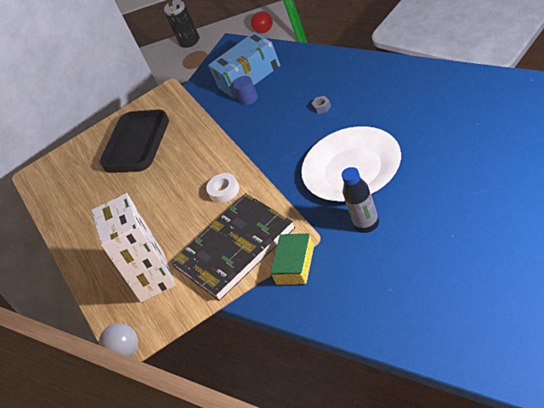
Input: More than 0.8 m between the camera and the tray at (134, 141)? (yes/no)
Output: yes
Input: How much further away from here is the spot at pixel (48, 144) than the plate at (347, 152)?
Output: 0.45 m
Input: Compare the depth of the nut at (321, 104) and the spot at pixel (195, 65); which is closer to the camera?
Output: the nut at (321, 104)
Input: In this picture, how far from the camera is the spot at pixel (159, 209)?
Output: 1.75 m
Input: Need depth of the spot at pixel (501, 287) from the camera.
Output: 1.40 m
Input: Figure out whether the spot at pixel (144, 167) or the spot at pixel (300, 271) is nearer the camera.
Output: the spot at pixel (300, 271)
